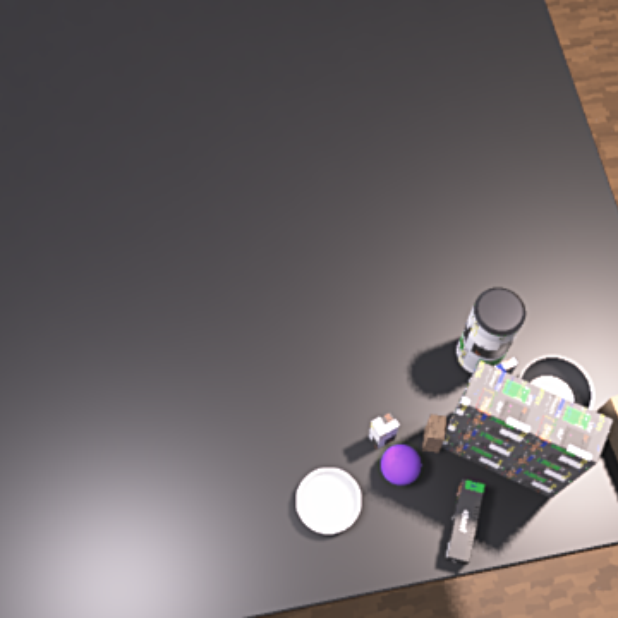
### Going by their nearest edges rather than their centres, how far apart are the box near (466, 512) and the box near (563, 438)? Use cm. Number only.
2.4

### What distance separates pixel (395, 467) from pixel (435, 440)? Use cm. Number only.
5.0

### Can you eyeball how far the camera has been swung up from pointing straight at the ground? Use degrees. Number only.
22

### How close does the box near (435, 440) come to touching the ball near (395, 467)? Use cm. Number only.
1.2

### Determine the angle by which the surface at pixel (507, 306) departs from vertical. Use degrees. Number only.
90

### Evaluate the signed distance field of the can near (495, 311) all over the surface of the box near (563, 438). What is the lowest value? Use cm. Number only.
4.8

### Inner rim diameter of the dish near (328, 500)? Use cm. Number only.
6.4

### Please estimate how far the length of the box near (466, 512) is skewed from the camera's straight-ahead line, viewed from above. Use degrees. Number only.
18

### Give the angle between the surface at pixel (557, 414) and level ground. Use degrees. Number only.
0

